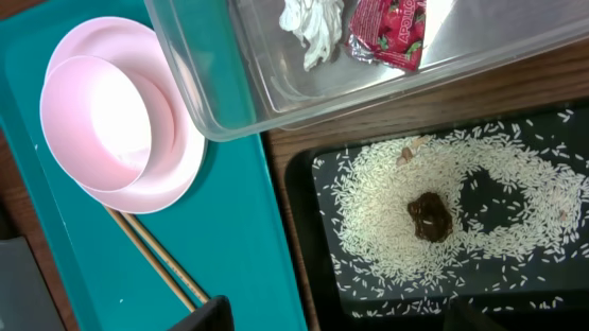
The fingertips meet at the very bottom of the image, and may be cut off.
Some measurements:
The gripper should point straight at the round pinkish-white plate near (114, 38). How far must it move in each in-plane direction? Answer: Move 213 millimeters to the left and 67 millimeters up to align with the round pinkish-white plate.
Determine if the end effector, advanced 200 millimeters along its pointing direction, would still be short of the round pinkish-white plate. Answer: yes
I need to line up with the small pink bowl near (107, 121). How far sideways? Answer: Around 237 millimeters to the left.
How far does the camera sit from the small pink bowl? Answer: Depth: 351 millimeters.
